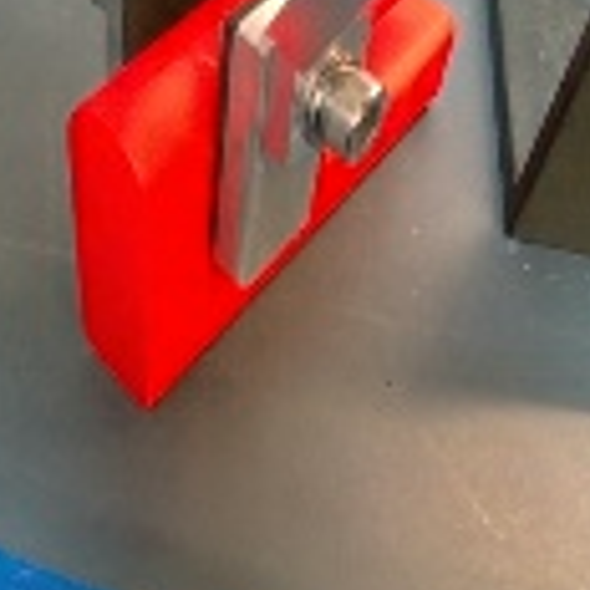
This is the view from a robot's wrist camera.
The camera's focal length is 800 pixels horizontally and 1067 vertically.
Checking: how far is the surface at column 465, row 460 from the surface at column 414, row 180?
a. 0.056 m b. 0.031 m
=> a
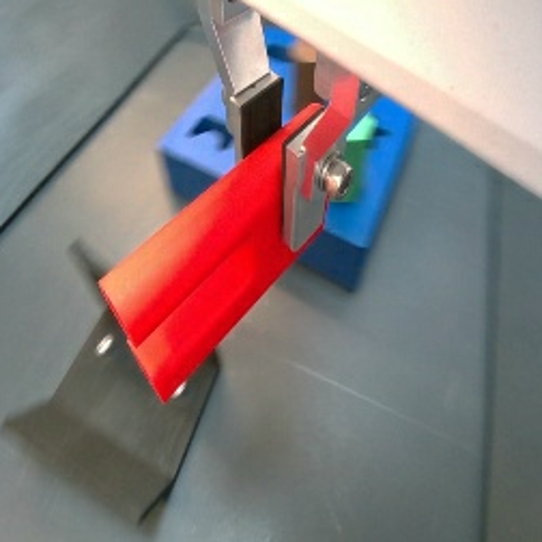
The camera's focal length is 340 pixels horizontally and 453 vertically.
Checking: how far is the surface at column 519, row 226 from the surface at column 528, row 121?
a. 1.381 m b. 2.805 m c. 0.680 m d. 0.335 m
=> d
